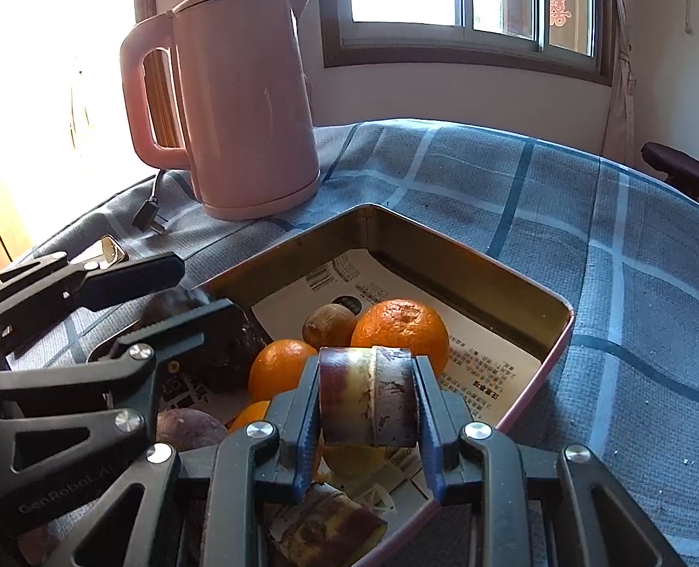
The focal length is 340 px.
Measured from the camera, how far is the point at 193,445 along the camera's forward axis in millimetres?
99

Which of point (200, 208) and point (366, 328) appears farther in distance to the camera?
point (200, 208)

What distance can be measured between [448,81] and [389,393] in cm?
130.6

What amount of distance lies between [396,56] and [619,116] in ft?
5.266

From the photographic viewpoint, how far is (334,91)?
0.951 m

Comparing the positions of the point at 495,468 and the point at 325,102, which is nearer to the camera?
the point at 495,468

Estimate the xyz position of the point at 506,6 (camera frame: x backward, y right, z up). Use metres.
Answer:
(-1.020, 0.690, 1.250)

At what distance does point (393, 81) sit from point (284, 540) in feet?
3.965

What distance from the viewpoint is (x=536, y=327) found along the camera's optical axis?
0.510 ft

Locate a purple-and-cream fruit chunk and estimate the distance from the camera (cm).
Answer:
(369, 403), 9.0 cm

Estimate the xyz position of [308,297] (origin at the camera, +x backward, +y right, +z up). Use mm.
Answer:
(-212, -26, -9)

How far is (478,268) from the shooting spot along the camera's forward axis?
0.566ft

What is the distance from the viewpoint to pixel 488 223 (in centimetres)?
26.1

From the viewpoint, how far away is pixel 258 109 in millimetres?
273

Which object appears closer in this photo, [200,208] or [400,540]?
[400,540]

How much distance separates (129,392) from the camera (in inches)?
3.15

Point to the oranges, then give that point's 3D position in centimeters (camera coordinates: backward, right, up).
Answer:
(400,328), at (-14.7, 2.2, -2.0)

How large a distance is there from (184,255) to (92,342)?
11.2 centimetres

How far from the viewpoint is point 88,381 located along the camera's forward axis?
2.84 inches
